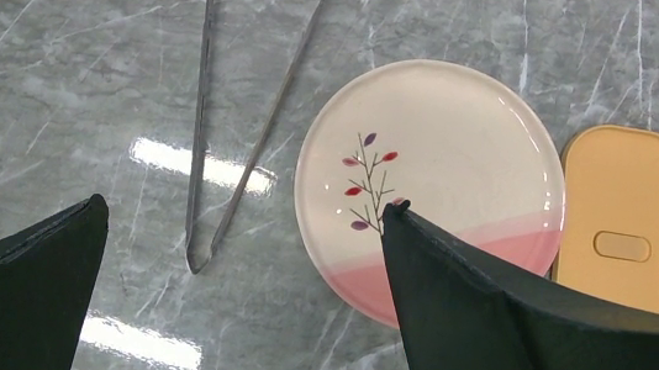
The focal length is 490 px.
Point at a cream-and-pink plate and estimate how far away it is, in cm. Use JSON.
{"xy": [435, 133], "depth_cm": 38.0}
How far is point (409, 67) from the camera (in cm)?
38.1
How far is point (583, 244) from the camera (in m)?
0.372
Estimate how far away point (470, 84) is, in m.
0.382
